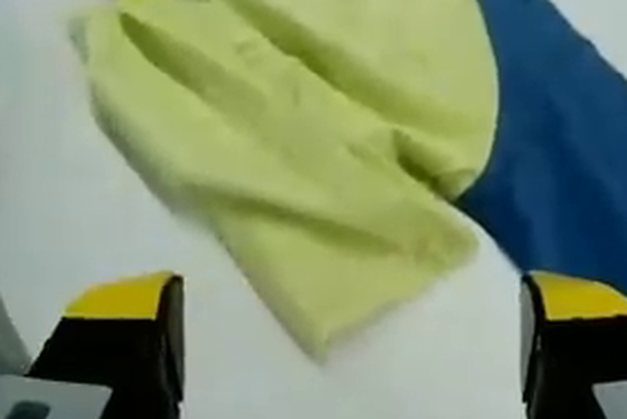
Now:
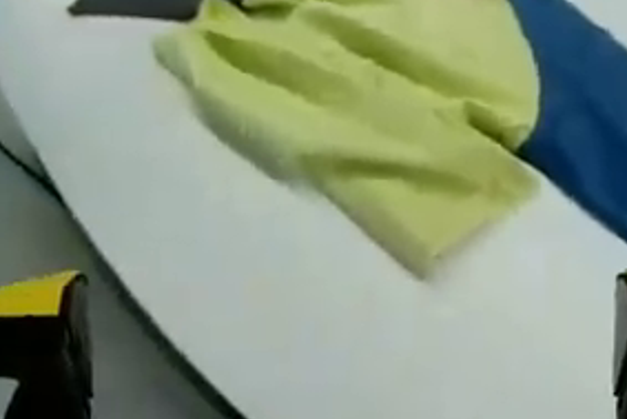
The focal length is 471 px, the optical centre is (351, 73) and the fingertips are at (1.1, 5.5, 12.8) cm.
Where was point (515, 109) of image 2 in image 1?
[460, 145]
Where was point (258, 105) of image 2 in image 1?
[148, 111]
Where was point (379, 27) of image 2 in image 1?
[310, 21]
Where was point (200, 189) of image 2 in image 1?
[88, 209]
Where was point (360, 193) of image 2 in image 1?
[250, 242]
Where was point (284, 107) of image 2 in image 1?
[178, 117]
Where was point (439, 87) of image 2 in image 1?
[371, 103]
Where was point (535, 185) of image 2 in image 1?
[472, 249]
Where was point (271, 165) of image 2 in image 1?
[161, 190]
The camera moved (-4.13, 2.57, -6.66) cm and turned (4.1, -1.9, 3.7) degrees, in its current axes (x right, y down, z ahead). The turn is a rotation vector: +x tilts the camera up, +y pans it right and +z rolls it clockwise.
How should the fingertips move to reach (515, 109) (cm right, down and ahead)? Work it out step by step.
Match in image 1: (460, 145)
Lens distortion: small
Corrected for the turn = (460, 145) rotated by (-4.1, 1.9, -3.7) degrees = (484, 173)
Shift in y = 173 − 109 = 64 px
Pixels from centre = 173 − 73 = 100 px
Depth = (focal length × move down − pixels from centre × move ahead) / shift = (471 × 2.57 − 100 × (-6.66)) / 64 = (1210.47 − (-666)) / 64 = 1876.47 / 64 = 29.3 cm
Right of the camera ≈ 10.7 cm
Down from the camera ≈ 2.4 cm
From the fingertips = (right, down, depth) − fingertips = (10.7, 2.4, 29.3) − (1.1, 5.5, 12.8) = (9.6, -3.1, 16.5) cm
Is that point where the fingertips would close? no
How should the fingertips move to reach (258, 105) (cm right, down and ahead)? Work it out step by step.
Match in image 1: (148, 111)
Lens distortion: too large to triangulate
Estimated depth ≈ 33.5 cm
Right of the camera = (x − centre x) × depth / focal length = (258 − 351) × 33.5 / 471 = -6.6 cm
Down from the camera = (y − centre y) × depth / focal length = (105 − 73) × 33.5 / 471 = 2.3 cm
From the fingertips = (right, down, depth) − fingertips = (-6.6, 2.3, 33.5) − (1.1, 5.5, 12.8) = (-7.7, -3.2, 20.7) cm
Is that point where the fingertips would close? no
